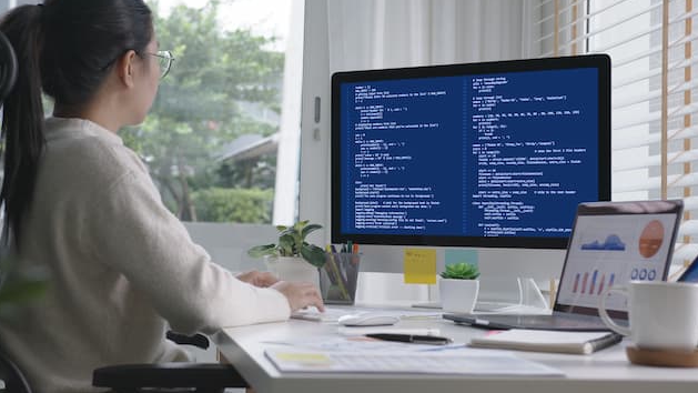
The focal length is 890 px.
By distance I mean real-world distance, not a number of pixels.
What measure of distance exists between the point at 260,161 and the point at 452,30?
1351 mm

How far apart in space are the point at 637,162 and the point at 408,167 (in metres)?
0.69

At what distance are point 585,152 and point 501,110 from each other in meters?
0.20

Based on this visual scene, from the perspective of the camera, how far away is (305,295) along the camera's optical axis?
1578mm

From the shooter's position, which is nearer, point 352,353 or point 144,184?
point 352,353

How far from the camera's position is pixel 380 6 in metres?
2.91

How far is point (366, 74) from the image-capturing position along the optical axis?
2036 mm

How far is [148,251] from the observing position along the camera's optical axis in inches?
49.0

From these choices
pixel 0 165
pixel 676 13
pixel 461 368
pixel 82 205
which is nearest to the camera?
pixel 461 368

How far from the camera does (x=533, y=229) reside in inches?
73.5

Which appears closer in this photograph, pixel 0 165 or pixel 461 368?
pixel 461 368

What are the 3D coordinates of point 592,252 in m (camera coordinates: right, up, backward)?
(0.43, -0.10, -1.55)

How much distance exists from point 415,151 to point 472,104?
163mm

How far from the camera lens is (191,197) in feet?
13.5

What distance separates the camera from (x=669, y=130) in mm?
2216

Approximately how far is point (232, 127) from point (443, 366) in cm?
315

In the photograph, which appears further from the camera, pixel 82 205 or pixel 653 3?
pixel 653 3

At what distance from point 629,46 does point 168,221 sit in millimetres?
1645

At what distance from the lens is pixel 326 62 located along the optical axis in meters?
3.02

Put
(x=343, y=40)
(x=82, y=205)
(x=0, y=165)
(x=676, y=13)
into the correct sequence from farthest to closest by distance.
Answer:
(x=343, y=40), (x=676, y=13), (x=0, y=165), (x=82, y=205)

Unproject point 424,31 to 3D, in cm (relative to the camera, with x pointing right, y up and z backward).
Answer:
(25, 55, -296)

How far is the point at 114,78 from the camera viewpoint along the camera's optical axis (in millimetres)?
1549

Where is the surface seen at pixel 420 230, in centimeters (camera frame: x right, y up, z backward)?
(16, -8, -198)
